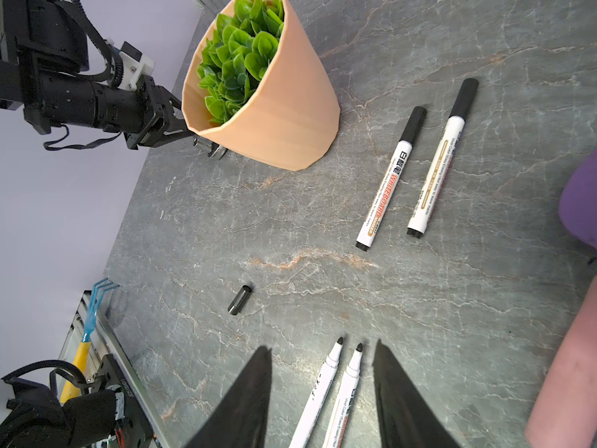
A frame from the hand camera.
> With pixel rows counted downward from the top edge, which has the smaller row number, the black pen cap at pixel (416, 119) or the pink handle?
the black pen cap
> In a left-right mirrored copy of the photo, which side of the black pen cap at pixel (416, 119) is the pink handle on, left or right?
left
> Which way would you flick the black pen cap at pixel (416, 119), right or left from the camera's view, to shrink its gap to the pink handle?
right
